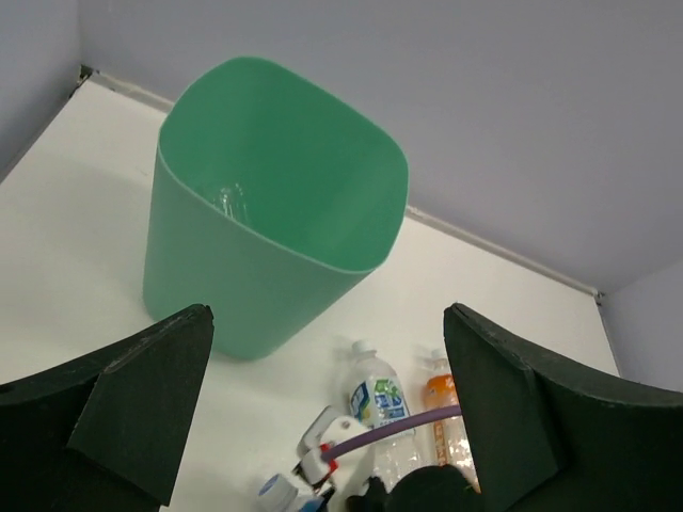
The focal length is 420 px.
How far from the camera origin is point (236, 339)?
453 millimetres

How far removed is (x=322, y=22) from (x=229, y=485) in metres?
0.59

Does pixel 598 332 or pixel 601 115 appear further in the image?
pixel 598 332

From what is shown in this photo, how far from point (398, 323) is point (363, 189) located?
261mm

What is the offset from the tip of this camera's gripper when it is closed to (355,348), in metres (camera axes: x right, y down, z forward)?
(0.021, 0.098, 0.405)

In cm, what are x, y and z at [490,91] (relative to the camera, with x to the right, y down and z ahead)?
(22.2, -26.0, 63.0)

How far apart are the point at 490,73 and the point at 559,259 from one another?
0.51 meters

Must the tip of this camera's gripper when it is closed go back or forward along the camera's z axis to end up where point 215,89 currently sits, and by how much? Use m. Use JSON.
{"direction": "forward", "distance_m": 0.230}

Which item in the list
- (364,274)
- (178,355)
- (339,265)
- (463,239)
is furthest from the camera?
(463,239)

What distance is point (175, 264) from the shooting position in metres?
0.38

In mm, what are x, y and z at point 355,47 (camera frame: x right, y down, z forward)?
(16, -308, 596)

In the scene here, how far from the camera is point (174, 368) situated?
0.381ft

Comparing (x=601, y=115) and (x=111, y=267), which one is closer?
(x=111, y=267)

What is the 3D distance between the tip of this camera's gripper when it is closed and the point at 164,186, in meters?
0.22

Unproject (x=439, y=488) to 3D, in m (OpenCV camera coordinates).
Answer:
(0.057, 0.136, 0.249)

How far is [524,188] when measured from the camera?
77.8 cm

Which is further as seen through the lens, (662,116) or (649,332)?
(649,332)

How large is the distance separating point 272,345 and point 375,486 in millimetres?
198

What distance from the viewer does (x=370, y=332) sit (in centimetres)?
61.8

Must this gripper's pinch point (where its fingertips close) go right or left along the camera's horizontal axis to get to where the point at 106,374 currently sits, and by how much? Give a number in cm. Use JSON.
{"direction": "left", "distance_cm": 4.2}

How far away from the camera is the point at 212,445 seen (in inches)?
17.54

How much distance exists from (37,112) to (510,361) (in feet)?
2.27

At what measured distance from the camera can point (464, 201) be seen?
0.82 meters

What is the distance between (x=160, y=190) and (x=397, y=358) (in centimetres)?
41.6

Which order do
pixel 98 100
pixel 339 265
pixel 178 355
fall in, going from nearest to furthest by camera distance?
pixel 178 355
pixel 339 265
pixel 98 100

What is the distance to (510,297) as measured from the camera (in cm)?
81.9

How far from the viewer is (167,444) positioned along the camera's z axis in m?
0.11
